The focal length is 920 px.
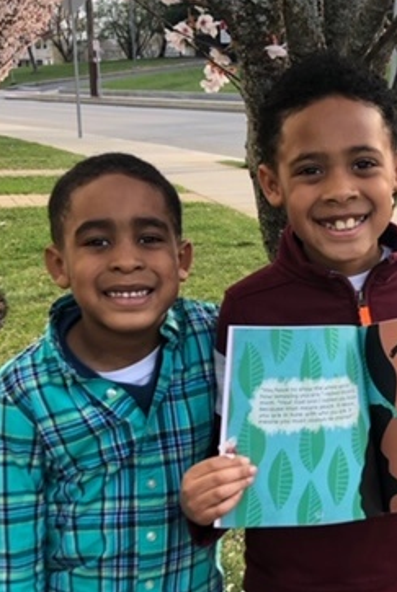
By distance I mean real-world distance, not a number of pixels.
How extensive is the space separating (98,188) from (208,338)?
35 cm

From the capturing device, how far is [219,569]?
6.01 ft

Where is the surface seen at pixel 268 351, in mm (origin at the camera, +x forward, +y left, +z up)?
(1586, -122, -97)

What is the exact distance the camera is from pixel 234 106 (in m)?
34.0

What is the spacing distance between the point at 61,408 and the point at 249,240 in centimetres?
756

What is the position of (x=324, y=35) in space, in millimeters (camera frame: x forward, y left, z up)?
(2037, -276, 569)

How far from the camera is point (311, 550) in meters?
1.65

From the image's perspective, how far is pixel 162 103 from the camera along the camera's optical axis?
3800 cm

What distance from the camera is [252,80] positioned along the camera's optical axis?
1972 mm

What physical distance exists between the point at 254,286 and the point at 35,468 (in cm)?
53

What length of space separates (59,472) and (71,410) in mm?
116

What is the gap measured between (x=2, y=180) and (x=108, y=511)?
13.2 metres

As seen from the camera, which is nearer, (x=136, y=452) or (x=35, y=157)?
(x=136, y=452)

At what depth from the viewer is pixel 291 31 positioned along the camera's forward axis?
1.93m

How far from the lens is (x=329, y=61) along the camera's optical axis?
5.85ft

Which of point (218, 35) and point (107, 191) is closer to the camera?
point (107, 191)

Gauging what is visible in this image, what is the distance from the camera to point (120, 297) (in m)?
1.67

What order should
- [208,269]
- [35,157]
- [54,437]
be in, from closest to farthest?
[54,437]
[208,269]
[35,157]

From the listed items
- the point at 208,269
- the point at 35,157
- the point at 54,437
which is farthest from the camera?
the point at 35,157

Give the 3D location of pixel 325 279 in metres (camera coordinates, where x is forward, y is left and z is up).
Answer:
(1.70, -0.24, 0.03)

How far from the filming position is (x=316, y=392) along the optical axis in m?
1.59

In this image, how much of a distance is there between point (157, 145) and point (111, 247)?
19.2 metres
